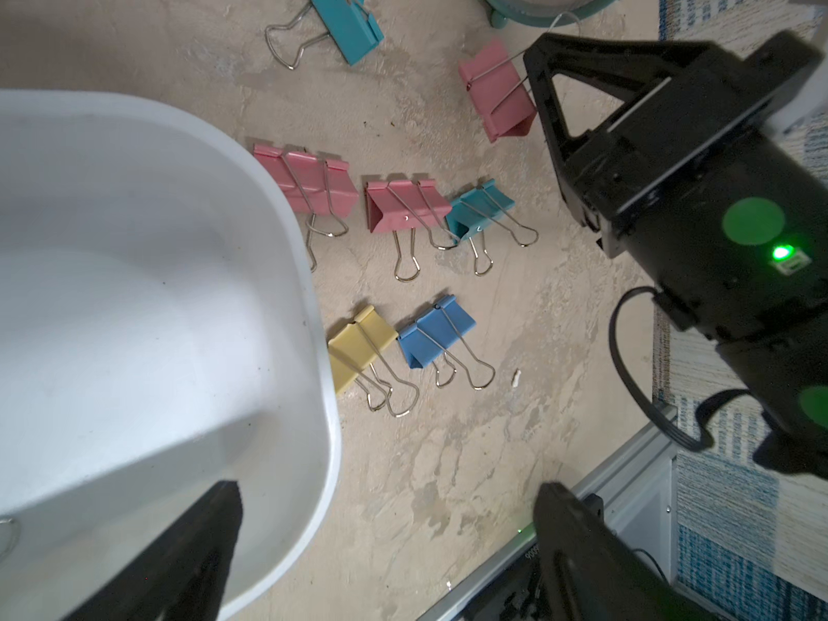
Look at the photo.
Input: If a level laser beam moves upward across the image from its bottom, which of the pink binder clip seen at column 406, row 203 or the teal binder clip seen at column 354, row 31 does it cross first?
[1] the pink binder clip [2] the teal binder clip
Output: [1] the pink binder clip
Input: If the image is read out row by row starting from the top, is the pink binder clip seen at column 406, row 203 reached after the teal binder clip seen at column 354, row 31?
[1] no [2] yes
Output: [2] yes
